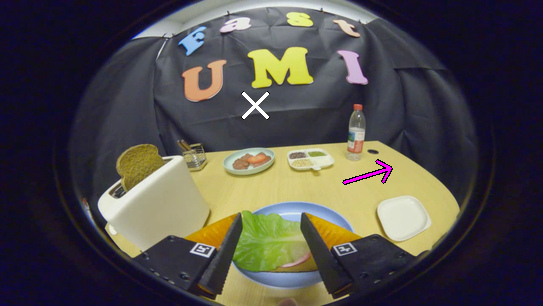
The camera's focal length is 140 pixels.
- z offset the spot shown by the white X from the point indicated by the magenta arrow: 0.357 meters
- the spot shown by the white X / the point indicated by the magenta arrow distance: 0.753 meters
